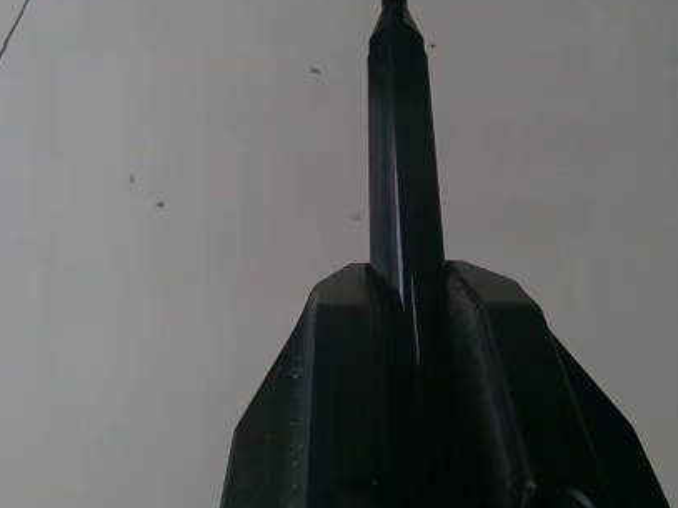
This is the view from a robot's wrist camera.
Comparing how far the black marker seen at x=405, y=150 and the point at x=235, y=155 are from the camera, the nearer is the black marker seen at x=405, y=150.
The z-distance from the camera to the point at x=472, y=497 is seven centimetres.
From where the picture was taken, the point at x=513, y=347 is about seven centimetres away.
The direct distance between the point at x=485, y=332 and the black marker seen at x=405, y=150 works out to four centimetres.
